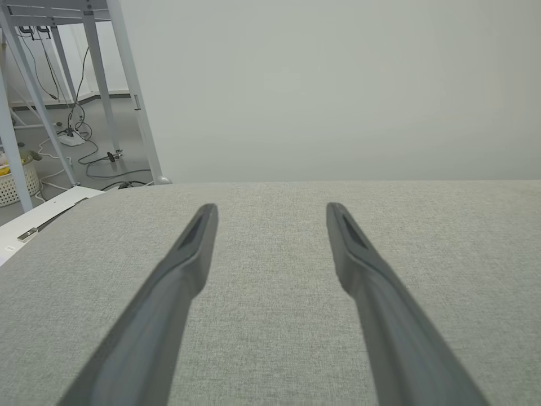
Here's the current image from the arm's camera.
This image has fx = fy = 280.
So how far away from us is point (163, 207) in this picture?
387 mm
distance camera point (513, 139)
597 mm
Work out how far point (495, 223) is from the camera's viewpoint.
324 mm
Please identify which of point (384, 29) and point (488, 143) is nearest the camera.
point (384, 29)
How far is point (155, 171) beyond point (337, 338) as seen from the camera?
511 mm
